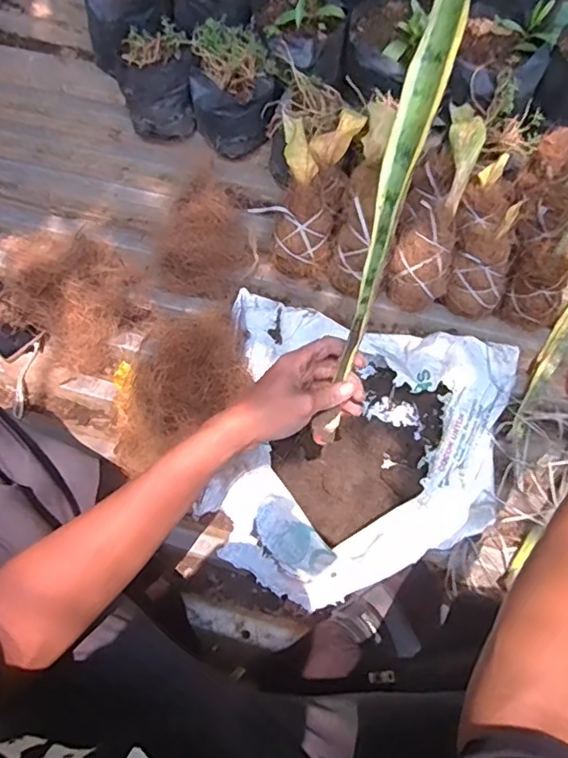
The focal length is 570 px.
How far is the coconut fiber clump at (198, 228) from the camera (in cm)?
85.2
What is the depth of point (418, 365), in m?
0.69
